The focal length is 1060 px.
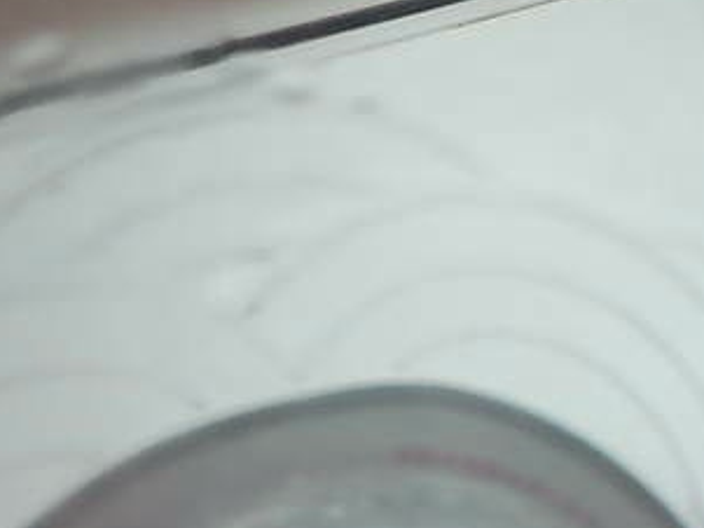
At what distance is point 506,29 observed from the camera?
1.310 feet

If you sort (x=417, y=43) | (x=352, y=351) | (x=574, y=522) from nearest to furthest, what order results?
(x=574, y=522) < (x=352, y=351) < (x=417, y=43)

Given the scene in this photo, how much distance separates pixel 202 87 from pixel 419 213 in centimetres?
10.2

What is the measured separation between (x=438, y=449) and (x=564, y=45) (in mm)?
194

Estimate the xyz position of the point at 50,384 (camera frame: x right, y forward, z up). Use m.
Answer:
(-0.071, 0.273, -0.028)

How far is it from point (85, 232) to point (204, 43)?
0.109 m

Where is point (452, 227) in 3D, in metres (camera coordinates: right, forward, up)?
(0.029, 0.311, 0.010)

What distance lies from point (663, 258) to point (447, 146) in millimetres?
82

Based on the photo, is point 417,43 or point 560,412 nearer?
point 560,412

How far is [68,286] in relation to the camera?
0.299 metres

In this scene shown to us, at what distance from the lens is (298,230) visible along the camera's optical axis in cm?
31.3

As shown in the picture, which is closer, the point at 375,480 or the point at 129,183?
the point at 375,480

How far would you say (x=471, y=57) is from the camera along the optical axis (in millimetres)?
383

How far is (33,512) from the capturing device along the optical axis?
245 millimetres

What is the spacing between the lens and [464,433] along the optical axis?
10.09 inches

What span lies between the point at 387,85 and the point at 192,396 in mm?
148

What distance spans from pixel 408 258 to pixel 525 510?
86 millimetres

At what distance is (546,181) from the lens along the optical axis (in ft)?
1.069

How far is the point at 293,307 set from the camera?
0.289 m

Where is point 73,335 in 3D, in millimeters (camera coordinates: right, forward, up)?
(-70, 285, -17)

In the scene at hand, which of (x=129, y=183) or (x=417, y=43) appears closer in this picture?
(x=129, y=183)

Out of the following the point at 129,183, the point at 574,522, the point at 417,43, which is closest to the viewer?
the point at 574,522

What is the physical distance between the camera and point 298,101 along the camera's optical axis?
0.364 meters
